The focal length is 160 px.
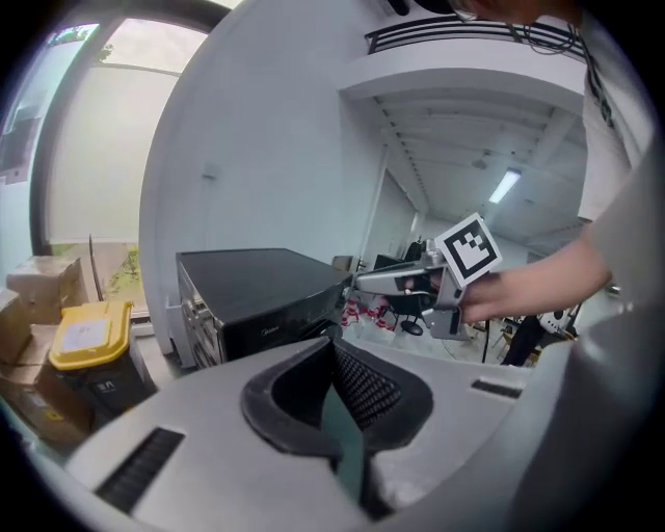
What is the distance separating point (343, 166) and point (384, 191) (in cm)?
147.4

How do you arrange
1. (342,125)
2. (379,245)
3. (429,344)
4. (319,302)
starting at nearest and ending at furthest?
1. (319,302)
2. (342,125)
3. (429,344)
4. (379,245)

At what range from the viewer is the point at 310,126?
3.434 ft

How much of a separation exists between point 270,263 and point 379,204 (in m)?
2.530

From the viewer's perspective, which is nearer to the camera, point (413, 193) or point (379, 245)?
point (379, 245)

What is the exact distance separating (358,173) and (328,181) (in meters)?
0.556

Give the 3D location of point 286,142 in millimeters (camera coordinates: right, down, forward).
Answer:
(-336, -892, 976)

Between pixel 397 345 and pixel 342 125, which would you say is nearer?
pixel 342 125

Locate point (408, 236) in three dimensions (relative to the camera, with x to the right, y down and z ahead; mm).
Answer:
(2691, -903, 5072)

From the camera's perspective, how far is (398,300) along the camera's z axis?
23.5 cm

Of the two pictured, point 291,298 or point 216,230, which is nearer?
point 291,298

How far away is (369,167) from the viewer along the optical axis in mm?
1859

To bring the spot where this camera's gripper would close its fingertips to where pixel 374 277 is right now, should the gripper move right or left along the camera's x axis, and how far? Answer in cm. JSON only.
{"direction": "right", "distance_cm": 5.2}

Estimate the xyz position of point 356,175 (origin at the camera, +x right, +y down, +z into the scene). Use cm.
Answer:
(30.4, -104.3, 171.3)

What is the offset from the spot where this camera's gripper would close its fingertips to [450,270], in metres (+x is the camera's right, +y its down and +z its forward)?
(0.126, -0.044, 0.041)

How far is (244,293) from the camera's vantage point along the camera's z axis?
36.2 centimetres

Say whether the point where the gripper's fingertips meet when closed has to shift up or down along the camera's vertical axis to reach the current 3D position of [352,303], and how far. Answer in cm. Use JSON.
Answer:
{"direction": "down", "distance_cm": 41.8}

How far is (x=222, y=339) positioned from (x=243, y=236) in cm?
93.3

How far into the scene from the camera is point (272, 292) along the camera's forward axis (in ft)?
1.327

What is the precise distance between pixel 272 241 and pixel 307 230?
362 millimetres

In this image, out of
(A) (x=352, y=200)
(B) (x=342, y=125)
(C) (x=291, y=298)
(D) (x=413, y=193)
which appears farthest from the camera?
(D) (x=413, y=193)

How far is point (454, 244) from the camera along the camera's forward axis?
5.88 inches

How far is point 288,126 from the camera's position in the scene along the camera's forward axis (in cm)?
92.5

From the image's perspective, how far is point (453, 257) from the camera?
14.9 centimetres

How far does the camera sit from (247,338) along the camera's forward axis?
279 millimetres

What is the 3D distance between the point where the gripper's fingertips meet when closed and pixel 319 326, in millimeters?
441

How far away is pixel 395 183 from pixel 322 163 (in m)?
2.266
